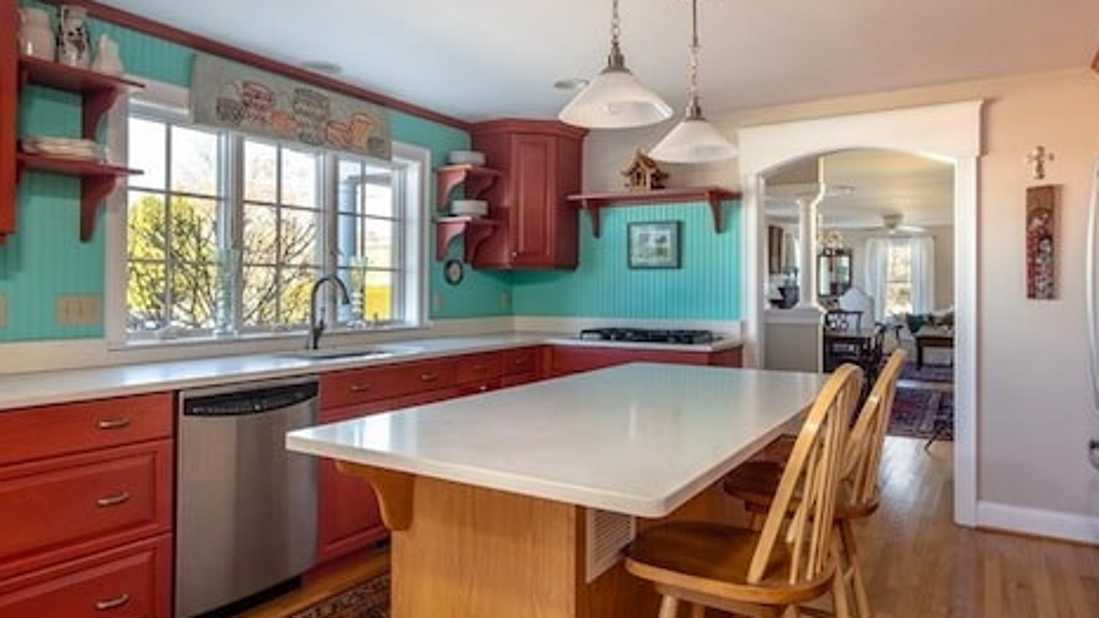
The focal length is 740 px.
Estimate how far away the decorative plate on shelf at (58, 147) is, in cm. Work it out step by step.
Opposite edges: (20, 145), (105, 151)
Real size ≈ 29.4 cm
Apparent size = √((105 - 20)² + (151 - 145)²) = 85 px
Depth = focal length · real size / apparent size = 740 · 29.4 / 85 = 256.0 cm
